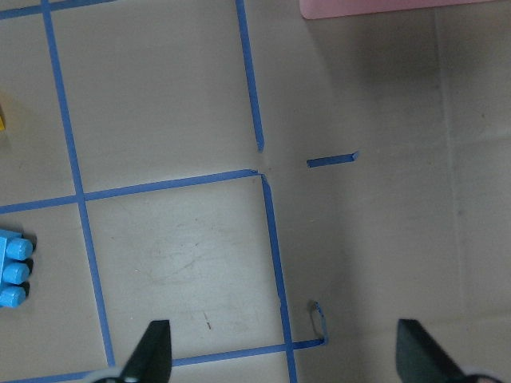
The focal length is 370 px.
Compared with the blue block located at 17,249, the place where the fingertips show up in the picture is lower.
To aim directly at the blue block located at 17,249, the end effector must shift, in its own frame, down.
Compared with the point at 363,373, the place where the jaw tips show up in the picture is higher.
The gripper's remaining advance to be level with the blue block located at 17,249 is 11.4in.
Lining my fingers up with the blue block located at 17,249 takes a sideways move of 12.3in left.
